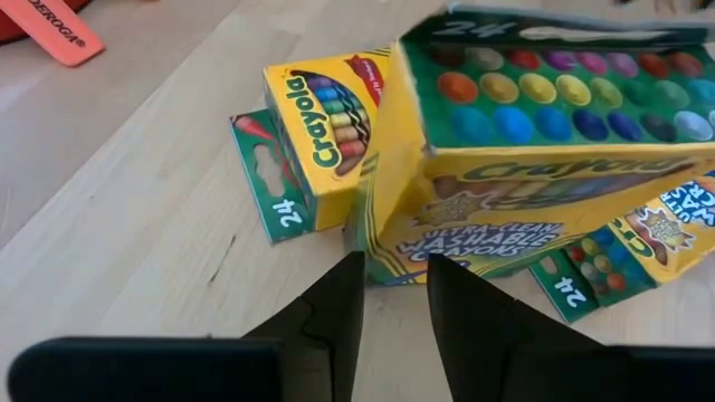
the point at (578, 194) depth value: 8.0 centimeters
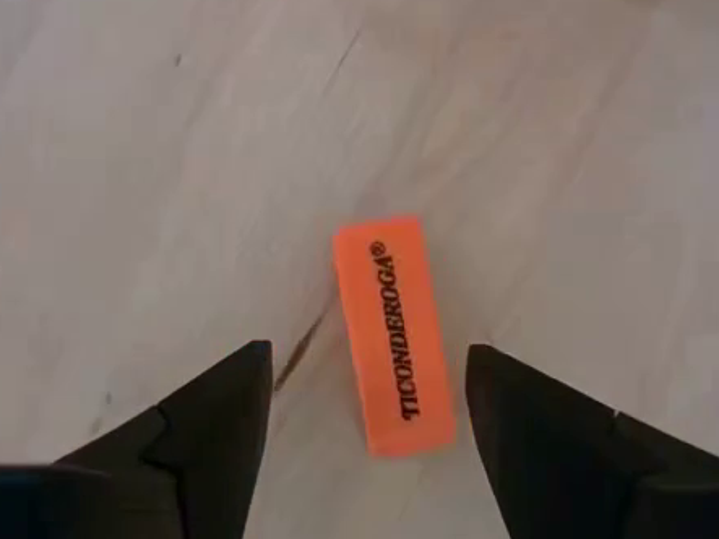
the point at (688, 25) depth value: 14.9 centimeters
